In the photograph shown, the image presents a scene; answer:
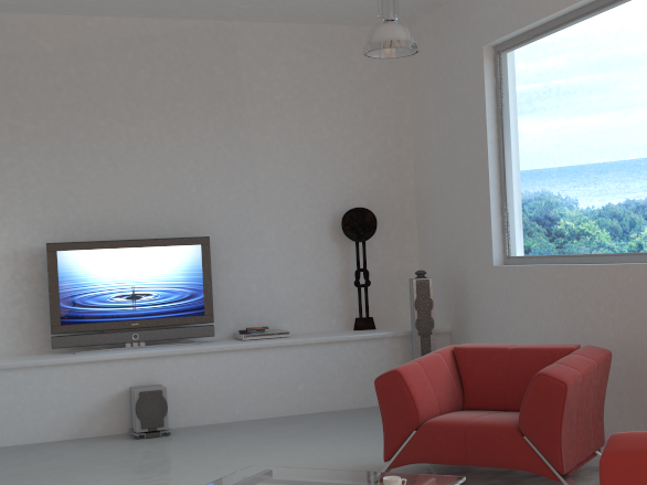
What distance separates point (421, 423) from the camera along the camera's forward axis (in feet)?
18.2

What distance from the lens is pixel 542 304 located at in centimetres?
731

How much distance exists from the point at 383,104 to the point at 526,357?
4.06 meters

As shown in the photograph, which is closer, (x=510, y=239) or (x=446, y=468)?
(x=446, y=468)

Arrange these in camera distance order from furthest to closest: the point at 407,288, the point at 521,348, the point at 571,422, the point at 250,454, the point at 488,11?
1. the point at 407,288
2. the point at 488,11
3. the point at 250,454
4. the point at 521,348
5. the point at 571,422

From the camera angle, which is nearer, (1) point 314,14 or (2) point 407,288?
(1) point 314,14

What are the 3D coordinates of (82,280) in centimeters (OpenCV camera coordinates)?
(-200, 31, 819)

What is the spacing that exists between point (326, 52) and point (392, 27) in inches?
105

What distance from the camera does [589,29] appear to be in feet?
22.4

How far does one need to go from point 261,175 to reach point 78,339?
7.16ft

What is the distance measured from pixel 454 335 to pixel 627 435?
5.41 metres

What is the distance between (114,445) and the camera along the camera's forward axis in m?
7.39

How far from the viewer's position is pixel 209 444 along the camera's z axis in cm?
723

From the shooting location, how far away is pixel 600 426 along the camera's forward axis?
18.7 feet

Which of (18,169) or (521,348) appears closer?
(521,348)

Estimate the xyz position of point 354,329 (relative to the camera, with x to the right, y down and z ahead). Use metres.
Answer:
(0.29, 0.80, 8.98)

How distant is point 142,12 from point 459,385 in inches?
174

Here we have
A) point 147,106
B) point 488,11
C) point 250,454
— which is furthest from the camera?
point 147,106

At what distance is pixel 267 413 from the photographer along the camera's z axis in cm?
829

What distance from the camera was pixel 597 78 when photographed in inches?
266

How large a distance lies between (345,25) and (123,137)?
2.34m

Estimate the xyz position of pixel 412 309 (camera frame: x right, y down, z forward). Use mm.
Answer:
(775, 587, 8492)

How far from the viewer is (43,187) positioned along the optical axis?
27.4ft
